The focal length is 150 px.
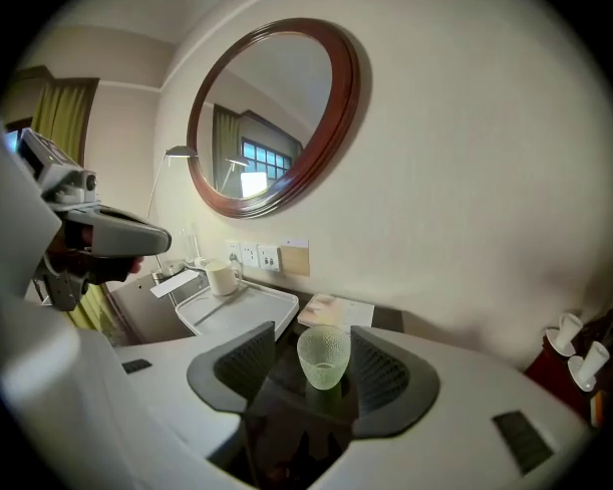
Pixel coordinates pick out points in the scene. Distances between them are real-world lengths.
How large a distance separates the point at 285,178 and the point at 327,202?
5.28 inches

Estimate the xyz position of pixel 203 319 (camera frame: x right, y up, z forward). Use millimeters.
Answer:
(-276, -197, 334)

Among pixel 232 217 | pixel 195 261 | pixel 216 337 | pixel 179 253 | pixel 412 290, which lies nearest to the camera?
pixel 216 337

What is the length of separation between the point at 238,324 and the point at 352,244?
0.357m

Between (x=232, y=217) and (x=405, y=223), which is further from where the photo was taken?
(x=232, y=217)

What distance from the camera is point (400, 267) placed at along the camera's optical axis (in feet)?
1.126

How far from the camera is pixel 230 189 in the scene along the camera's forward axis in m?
0.513

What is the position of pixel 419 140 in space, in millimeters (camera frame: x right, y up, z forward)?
(250, 235, 248)

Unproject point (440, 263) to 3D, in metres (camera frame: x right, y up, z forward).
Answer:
(0.329, -0.045, 0.295)

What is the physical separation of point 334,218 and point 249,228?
1.038ft

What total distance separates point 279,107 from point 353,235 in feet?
1.402

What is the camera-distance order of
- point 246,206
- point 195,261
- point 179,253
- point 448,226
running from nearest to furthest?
point 448,226
point 246,206
point 195,261
point 179,253

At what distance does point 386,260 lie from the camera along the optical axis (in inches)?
14.01

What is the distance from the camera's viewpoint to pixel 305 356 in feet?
0.654

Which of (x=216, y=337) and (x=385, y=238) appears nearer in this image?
(x=216, y=337)

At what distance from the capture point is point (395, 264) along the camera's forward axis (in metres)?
0.347

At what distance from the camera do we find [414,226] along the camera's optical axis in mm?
306

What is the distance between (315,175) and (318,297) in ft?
1.100

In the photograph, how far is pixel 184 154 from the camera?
384 mm

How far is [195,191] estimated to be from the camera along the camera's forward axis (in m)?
0.644

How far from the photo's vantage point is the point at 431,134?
0.231 m

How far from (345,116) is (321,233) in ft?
0.984

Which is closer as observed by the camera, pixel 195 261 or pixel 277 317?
pixel 277 317
